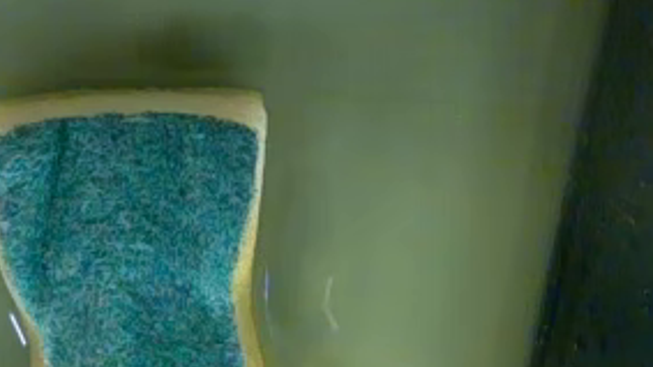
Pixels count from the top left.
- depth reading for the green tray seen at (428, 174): 6 inches
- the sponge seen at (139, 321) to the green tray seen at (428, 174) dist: 3 inches
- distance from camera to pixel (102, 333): 5 inches
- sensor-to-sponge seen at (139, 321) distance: 5 inches
